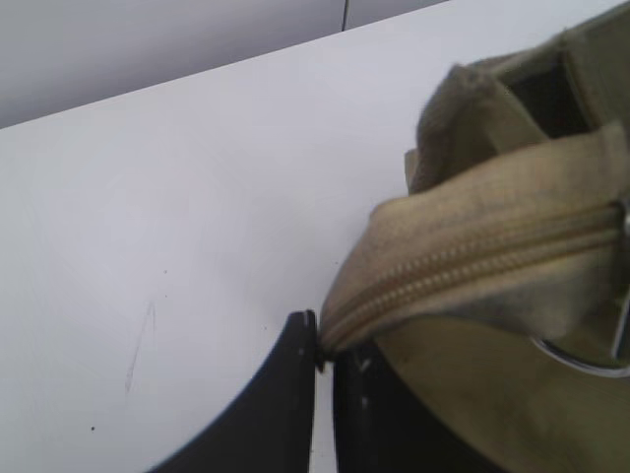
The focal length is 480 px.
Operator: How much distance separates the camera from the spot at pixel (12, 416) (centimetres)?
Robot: Estimated at 22.9 cm.
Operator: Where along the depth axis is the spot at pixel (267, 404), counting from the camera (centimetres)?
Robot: 7.8 cm from the camera.
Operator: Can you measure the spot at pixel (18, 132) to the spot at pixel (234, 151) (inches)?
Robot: Roughly 6.2 in in a straight line.
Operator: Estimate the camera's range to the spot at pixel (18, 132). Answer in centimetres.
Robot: It's about 35.5 cm away.
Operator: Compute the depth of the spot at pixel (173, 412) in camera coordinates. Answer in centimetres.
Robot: Around 23.6 cm.
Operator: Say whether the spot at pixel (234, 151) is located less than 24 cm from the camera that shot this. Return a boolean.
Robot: False
